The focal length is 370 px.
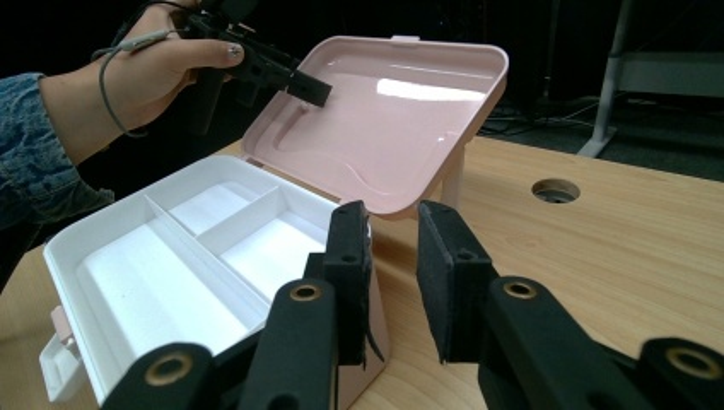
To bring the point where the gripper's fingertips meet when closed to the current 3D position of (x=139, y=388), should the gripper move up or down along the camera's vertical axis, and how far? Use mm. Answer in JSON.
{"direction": "down", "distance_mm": 17}

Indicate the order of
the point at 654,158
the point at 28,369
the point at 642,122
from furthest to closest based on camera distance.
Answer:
the point at 642,122, the point at 654,158, the point at 28,369

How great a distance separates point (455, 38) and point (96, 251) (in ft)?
6.60

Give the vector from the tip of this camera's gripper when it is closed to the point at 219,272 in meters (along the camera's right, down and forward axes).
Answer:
(-0.100, 0.037, 0.126)

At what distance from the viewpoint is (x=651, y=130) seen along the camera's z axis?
64.47 inches

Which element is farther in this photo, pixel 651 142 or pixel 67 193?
pixel 651 142

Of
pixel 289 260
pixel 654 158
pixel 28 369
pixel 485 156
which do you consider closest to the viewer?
pixel 289 260

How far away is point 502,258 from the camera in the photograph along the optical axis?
357 mm

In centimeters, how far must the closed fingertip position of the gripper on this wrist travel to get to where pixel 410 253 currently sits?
28.0

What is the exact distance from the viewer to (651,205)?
1.237 ft

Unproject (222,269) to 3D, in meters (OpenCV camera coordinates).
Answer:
(-0.086, 0.040, 0.229)

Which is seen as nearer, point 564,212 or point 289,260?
point 289,260

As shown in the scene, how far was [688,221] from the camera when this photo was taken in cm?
35.2

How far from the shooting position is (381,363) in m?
0.28

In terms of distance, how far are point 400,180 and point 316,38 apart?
1348mm

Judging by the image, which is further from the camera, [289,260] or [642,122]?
[642,122]

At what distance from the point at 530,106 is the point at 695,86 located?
27.73 inches

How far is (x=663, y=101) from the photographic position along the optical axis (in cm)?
174.6

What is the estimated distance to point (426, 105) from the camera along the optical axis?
1.048 ft

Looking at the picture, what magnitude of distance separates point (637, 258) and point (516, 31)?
6.079ft

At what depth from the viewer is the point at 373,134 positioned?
1.077ft

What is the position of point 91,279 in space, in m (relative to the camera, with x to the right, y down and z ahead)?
(-0.203, 0.056, 0.277)

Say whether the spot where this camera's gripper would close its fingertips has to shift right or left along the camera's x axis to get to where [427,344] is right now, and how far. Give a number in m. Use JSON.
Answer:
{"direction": "right", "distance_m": 0.045}

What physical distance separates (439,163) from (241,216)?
0.490 feet

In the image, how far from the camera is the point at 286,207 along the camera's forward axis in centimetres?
29.6

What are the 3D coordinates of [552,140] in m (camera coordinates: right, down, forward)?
(0.896, -0.299, 1.735)

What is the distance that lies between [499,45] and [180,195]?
2.00 metres
